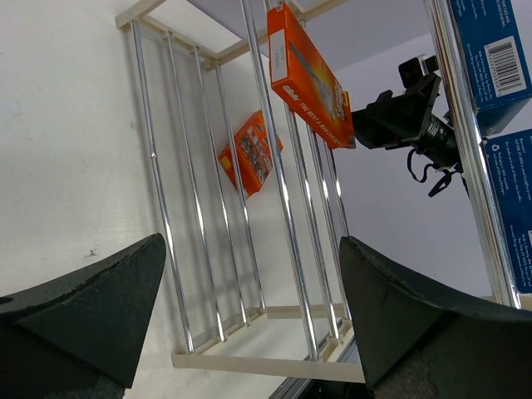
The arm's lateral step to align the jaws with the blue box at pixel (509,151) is 17.3 cm right.
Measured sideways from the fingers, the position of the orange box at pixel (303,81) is 4.2 cm right.
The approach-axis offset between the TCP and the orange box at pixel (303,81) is 22.8 cm.
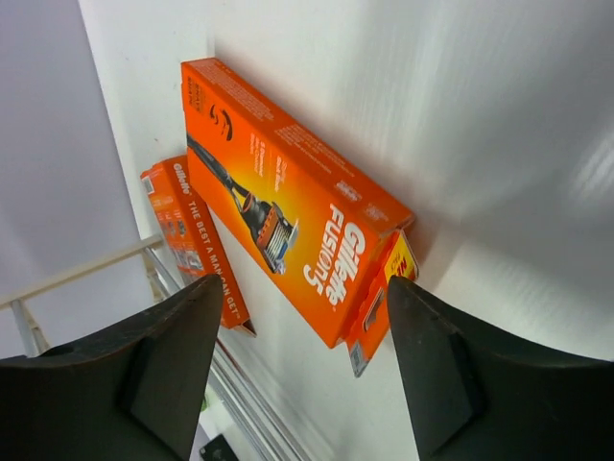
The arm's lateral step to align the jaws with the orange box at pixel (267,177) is 1.8 cm left.
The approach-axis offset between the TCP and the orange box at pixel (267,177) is 7.1 cm.
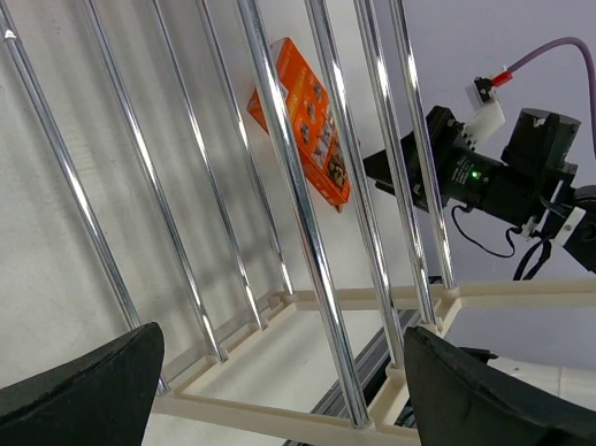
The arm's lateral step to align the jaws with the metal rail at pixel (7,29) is 16.9 cm left.
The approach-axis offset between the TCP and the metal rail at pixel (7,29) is 19.5 cm.
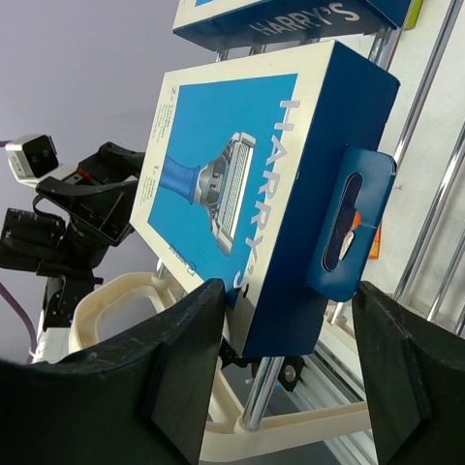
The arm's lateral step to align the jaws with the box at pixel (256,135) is 1.0 cm left.
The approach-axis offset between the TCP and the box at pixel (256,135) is 4.2 cm.
